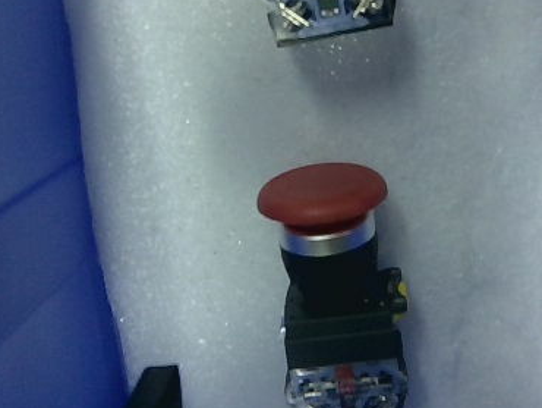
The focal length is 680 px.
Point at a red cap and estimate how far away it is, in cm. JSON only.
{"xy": [317, 200], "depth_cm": 19.1}
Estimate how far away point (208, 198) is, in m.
0.23
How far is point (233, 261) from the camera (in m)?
0.23
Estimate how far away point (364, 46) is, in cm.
21.5
